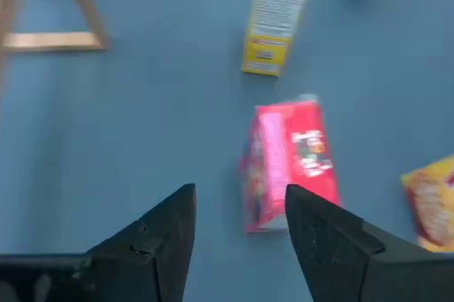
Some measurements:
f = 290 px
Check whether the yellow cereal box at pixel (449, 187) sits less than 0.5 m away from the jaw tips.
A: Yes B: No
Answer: A
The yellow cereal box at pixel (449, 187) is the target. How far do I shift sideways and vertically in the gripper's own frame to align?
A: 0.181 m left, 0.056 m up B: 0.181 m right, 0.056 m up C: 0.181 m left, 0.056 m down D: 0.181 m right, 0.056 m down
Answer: D
